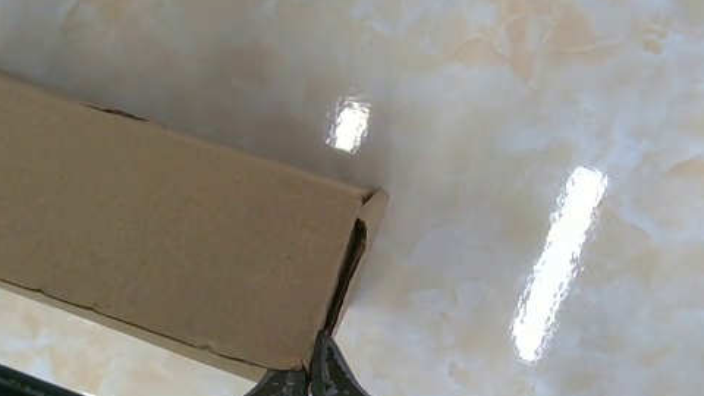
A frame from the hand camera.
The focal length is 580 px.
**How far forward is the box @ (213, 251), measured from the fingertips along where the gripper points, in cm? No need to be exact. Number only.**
1

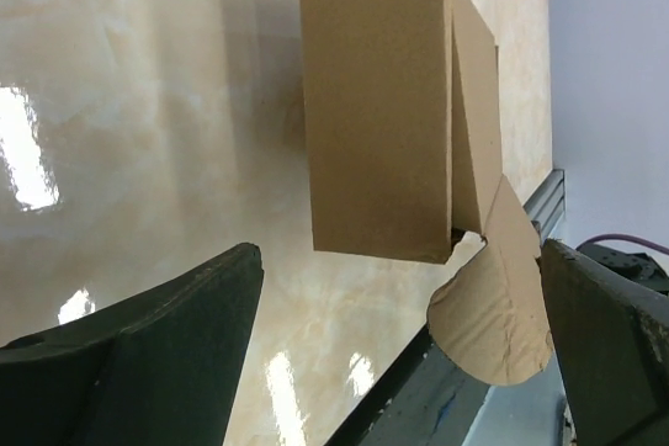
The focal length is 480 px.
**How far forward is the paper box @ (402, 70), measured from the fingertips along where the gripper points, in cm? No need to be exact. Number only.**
5

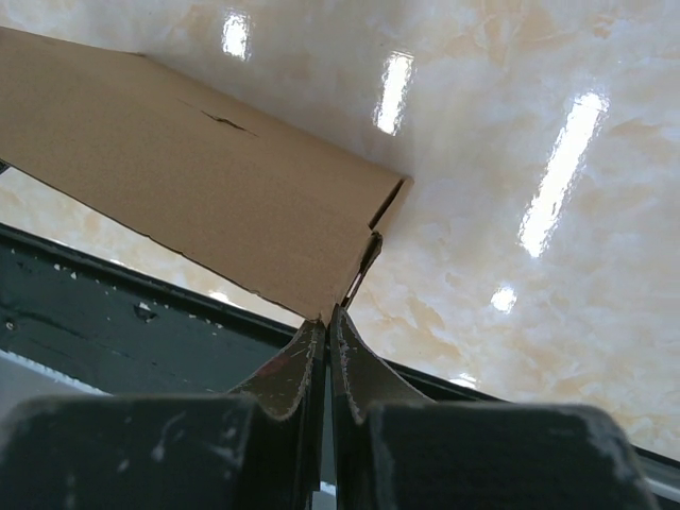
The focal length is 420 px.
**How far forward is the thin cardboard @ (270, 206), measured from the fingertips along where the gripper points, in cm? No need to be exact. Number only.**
4

